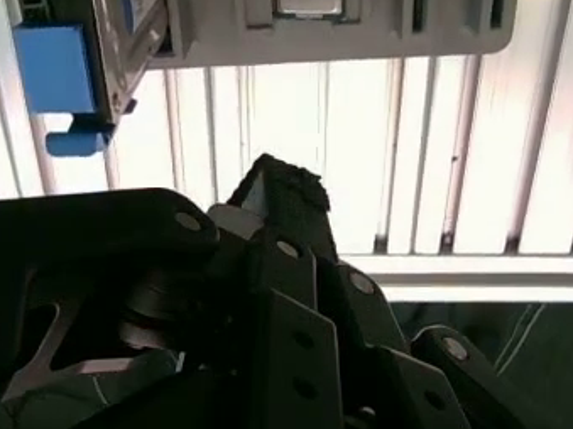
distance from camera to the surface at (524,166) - 39.3 centimetres.
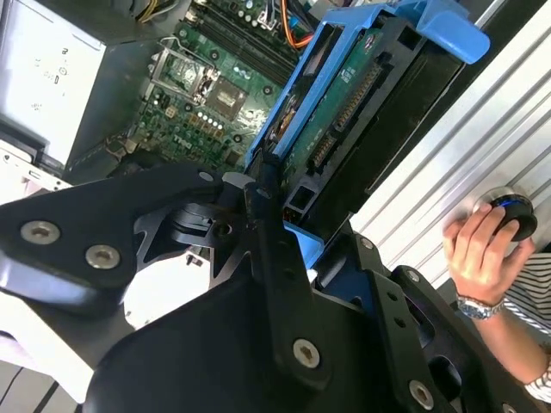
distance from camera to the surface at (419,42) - 10.1 centimetres.
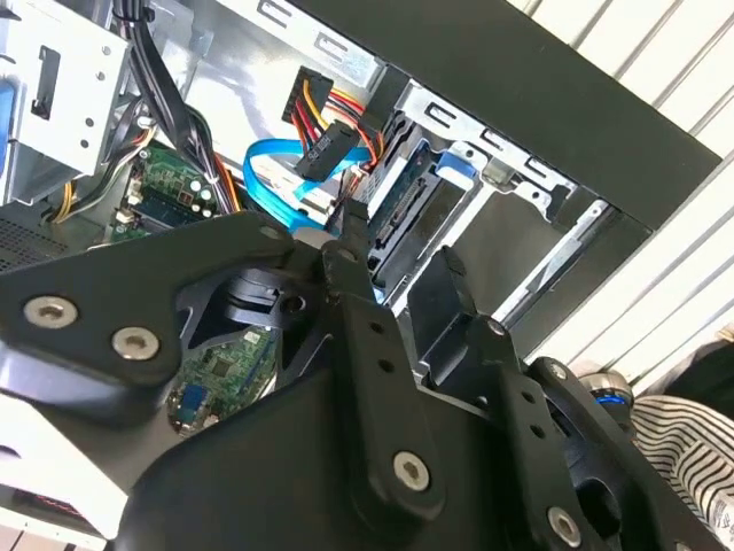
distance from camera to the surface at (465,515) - 7.1 centimetres.
